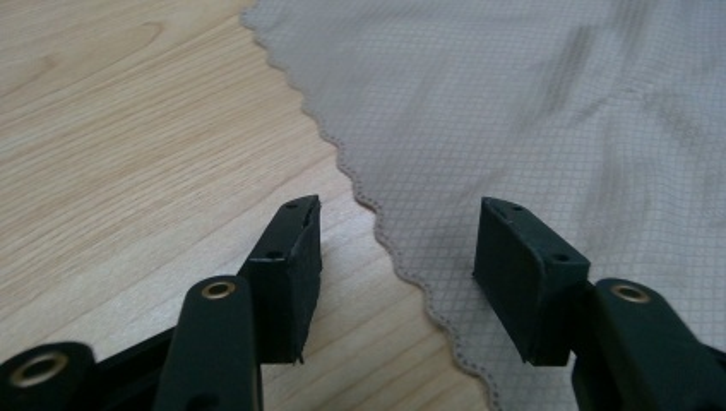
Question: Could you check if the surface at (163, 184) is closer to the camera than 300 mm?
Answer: Yep

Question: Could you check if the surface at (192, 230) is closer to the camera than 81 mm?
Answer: Nope

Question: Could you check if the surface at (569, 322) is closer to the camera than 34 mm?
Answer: Nope

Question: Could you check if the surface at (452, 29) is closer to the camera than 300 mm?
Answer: Yep

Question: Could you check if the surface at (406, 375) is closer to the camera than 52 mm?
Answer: Nope

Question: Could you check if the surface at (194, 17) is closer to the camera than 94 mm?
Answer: Nope

